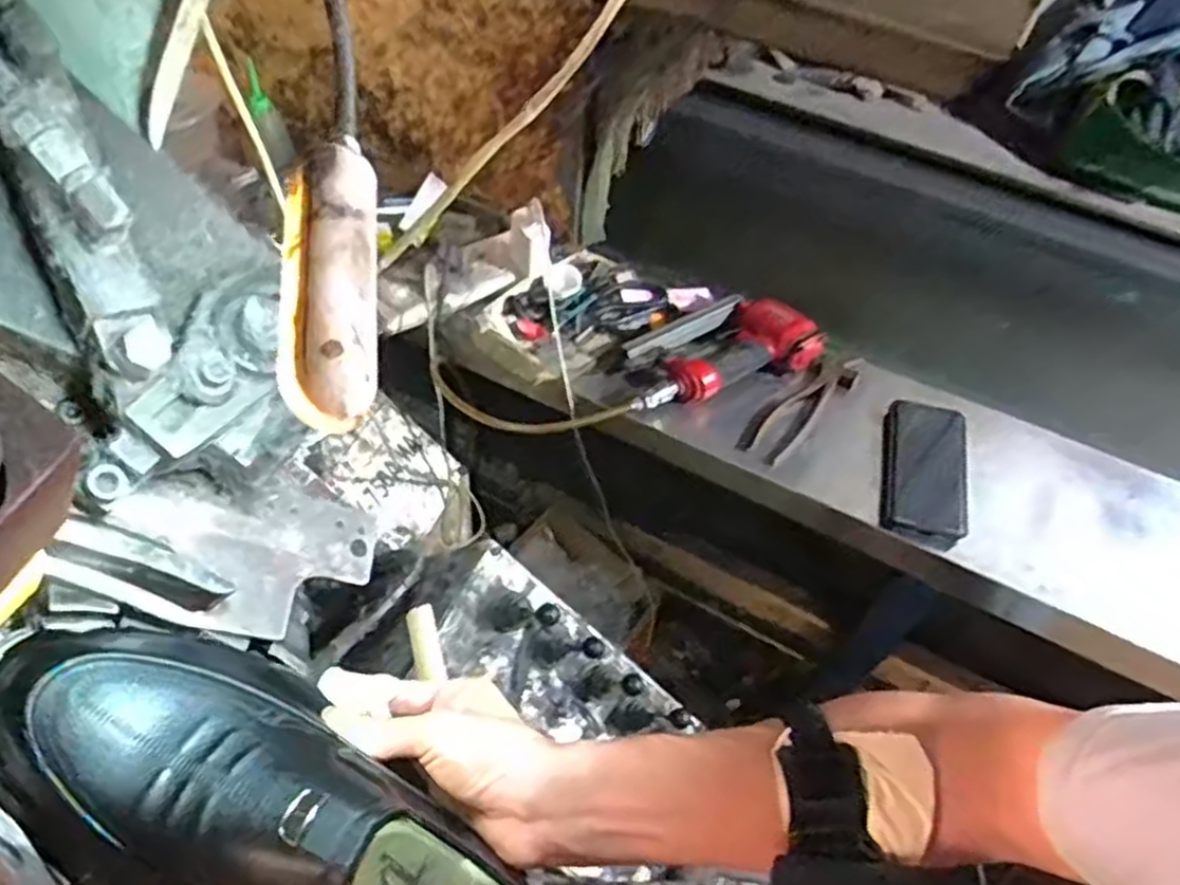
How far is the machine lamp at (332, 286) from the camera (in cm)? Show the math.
Edge pixels: (327, 142), (326, 435)
Actual size ≈ 7.6 cm
Size in the image = √((327 - 326)² + (435 - 142)²) = 293 px
Focal length ≈ 810 px
Depth = focal length · actual size / size in the image = 810 · 7.6 / 293 = 21.0 cm
